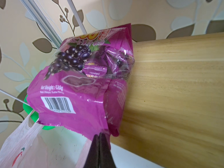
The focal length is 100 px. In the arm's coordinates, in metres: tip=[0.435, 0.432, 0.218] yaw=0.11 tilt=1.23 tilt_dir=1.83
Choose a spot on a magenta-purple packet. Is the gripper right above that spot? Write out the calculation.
Magenta-purple packet: at (80, 89)
Going straight down, the gripper lands at: (98, 139)
Error right in the image ≈ -0.008 m
Error up in the image ≈ 0.039 m
Image right, in the arm's axes = (cos(yaw), sin(yaw)) = (cos(0.11), sin(0.11)) = (0.994, 0.110)
Image up, in the arm's axes = (-sin(yaw), cos(yaw)) = (-0.110, 0.994)
Move = error right × image right + error up × image up = -0.008 × (0.994, 0.110) + 0.039 × (-0.110, 0.994) = (-0.012, 0.038) m
Target = tip + move = (0.435, 0.432) + (-0.012, 0.038) = (0.423, 0.470) m
Length of the move = √((-0.012)² + 0.038²) = 0.040 m
Lined up (within 0.02 m)? 0.040 ≥ 0.02, so no
